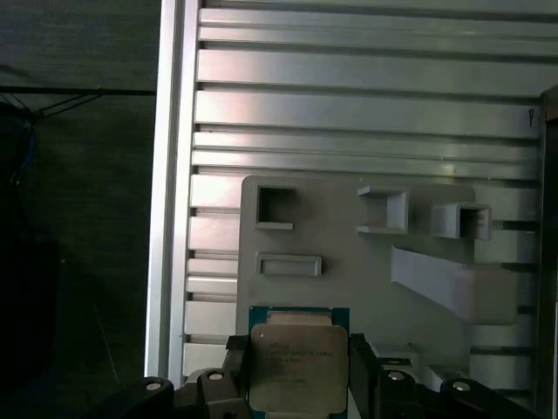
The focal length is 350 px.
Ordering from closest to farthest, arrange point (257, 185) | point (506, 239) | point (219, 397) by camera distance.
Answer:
point (219, 397)
point (257, 185)
point (506, 239)

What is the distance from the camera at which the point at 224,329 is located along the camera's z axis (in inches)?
12.81

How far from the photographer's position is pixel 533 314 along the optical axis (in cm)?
32.4

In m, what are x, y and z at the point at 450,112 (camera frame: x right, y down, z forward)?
(0.165, -0.096, 0.327)

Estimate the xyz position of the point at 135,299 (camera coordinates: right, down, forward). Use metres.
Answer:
(-0.480, 0.294, 1.167)

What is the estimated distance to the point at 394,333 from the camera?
1.043 feet

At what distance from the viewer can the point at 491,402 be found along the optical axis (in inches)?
3.84

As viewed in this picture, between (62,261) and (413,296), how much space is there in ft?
3.996

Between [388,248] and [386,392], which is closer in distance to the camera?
[386,392]

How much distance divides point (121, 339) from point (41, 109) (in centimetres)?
79.0

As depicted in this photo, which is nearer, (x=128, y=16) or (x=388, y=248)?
(x=388, y=248)

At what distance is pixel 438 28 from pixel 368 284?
0.830ft

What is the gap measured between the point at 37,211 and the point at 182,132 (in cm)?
113.0

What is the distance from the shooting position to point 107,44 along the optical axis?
1.203 meters

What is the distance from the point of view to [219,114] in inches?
12.91

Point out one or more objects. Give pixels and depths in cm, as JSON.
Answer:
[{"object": "cpu", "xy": [296, 366], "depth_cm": 15.0}]

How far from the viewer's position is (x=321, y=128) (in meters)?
0.328

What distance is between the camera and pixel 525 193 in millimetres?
326
